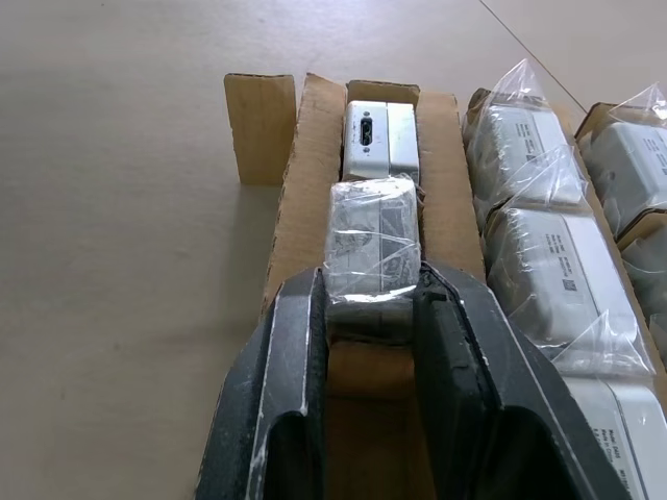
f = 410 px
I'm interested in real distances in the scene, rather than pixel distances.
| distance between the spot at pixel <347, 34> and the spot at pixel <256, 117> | 13.4 centimetres |
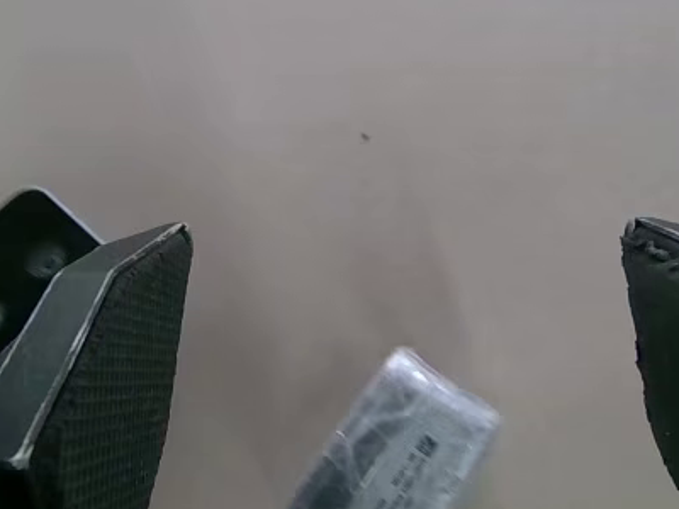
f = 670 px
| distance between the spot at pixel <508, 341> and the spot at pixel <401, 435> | 4.2 centimetres |
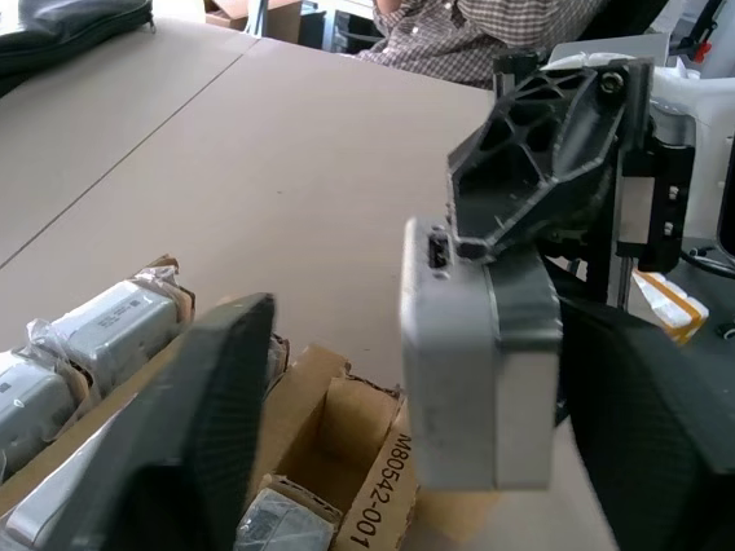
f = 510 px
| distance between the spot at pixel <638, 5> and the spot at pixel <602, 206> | 91.1 centimetres |
